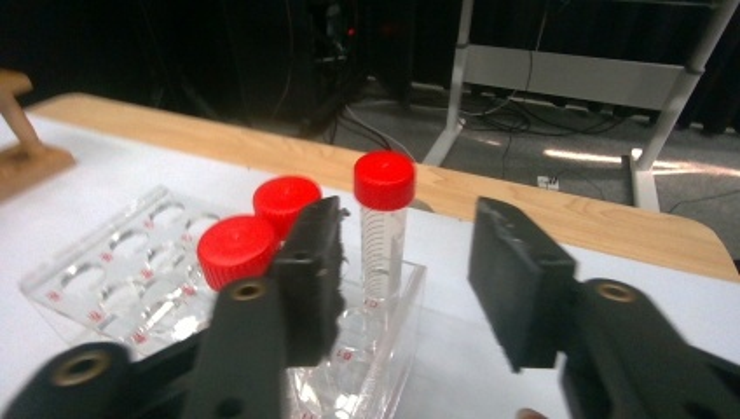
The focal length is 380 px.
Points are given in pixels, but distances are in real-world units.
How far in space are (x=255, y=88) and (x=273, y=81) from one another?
77 millimetres

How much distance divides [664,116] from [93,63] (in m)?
1.921

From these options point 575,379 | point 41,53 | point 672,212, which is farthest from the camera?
point 672,212

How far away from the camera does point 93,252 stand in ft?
0.570

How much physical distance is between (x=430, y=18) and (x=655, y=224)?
1.741 meters

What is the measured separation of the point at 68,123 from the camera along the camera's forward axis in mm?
485

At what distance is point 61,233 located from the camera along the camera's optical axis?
29.0cm

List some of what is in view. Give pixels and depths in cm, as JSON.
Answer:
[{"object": "red-capped tube", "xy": [384, 229], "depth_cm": 13.1}]

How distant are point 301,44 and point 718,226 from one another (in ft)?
5.001

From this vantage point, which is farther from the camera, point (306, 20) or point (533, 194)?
point (306, 20)

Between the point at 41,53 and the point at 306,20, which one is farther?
the point at 306,20

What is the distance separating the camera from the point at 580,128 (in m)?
1.704

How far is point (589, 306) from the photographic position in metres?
0.063

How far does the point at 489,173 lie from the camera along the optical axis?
1444 millimetres

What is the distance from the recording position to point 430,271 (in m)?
0.256

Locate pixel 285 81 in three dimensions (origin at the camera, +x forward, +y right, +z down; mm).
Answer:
(1481, -328, -500)

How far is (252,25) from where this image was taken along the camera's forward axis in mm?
1344

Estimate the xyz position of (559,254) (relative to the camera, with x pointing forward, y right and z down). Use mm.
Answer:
(70, 35, 8)
